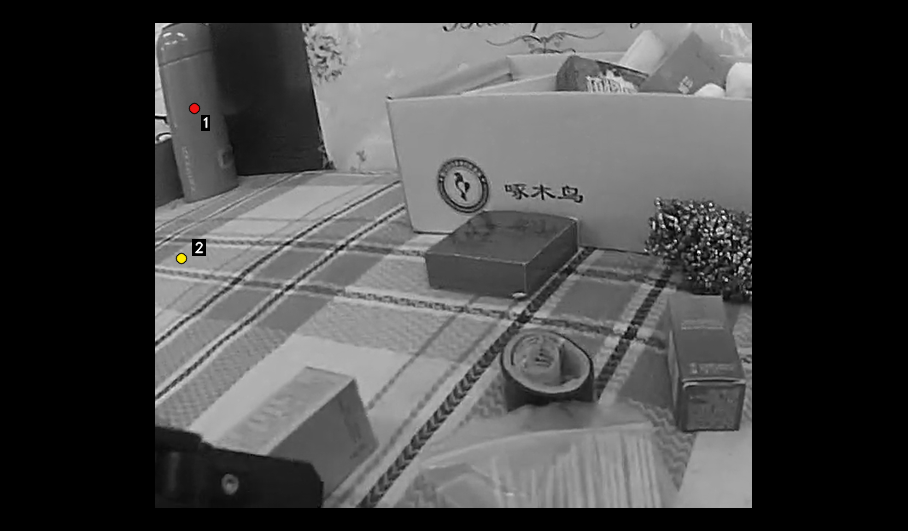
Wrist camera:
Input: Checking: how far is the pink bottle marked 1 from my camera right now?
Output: 62.3 centimetres.
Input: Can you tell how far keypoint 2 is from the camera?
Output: Close to 46.1 centimetres.
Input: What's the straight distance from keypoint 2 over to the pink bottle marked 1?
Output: 23.8 centimetres or so.
